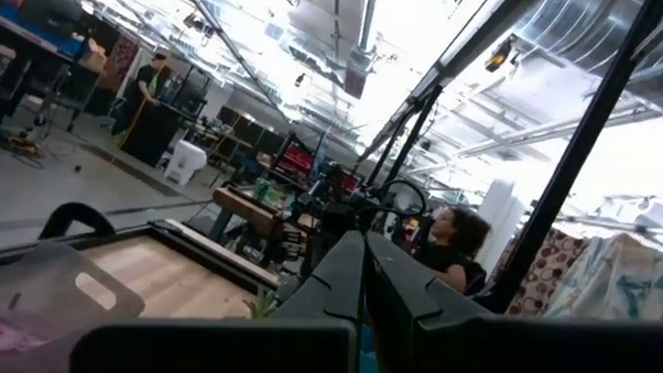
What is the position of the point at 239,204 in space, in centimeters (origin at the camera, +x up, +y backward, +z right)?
(-8.9, -180.2, -46.4)

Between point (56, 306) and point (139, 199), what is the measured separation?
388.4cm

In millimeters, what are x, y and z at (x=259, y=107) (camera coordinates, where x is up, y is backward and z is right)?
(1198, -5406, -1091)

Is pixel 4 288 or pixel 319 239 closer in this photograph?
pixel 4 288

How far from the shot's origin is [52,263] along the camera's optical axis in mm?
389

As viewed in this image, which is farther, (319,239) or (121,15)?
(121,15)

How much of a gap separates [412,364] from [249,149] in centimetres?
544.7

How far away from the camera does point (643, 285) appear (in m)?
2.180

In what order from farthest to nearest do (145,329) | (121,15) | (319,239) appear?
(121,15), (319,239), (145,329)

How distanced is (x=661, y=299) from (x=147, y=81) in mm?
5916

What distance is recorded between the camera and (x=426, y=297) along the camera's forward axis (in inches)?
2.59

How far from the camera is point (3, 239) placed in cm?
201.3

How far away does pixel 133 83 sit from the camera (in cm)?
511.6

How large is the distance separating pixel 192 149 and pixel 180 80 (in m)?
1.031

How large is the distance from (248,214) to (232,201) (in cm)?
9.9

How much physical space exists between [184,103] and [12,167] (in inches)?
101.93

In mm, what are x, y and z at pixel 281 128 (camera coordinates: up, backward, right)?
(885, -5430, -760)

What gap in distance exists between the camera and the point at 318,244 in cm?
62.1

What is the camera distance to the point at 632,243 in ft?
7.818

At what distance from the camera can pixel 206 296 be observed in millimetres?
638

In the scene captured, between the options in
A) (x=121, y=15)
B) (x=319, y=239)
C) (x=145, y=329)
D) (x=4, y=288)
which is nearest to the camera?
(x=145, y=329)

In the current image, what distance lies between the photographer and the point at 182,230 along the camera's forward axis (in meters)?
0.856
